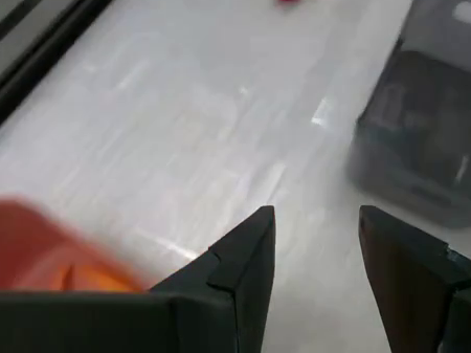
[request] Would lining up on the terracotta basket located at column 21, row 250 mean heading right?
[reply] no
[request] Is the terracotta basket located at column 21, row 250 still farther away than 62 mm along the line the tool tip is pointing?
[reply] yes
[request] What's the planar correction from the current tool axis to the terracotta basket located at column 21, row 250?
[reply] 211 mm left / 90 mm down
